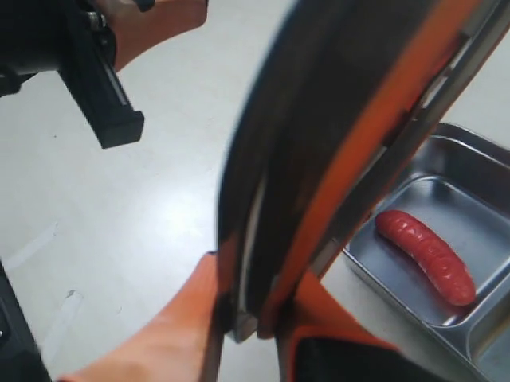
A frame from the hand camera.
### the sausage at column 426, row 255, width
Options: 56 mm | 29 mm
29 mm

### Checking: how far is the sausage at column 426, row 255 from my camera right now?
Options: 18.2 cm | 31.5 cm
31.5 cm

